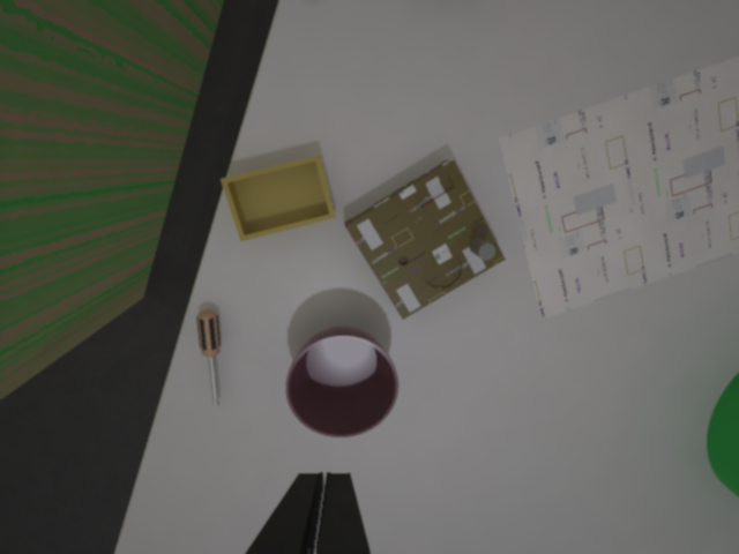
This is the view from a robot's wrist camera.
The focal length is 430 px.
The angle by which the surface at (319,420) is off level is 84°.
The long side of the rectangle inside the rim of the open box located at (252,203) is 86 mm.
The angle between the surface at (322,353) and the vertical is 90°.
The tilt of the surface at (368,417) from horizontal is 84°.
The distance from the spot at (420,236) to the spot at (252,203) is 172 mm.
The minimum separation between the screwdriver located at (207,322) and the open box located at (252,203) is 85 mm.
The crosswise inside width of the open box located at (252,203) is 52 mm.
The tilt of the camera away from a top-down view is 16°.
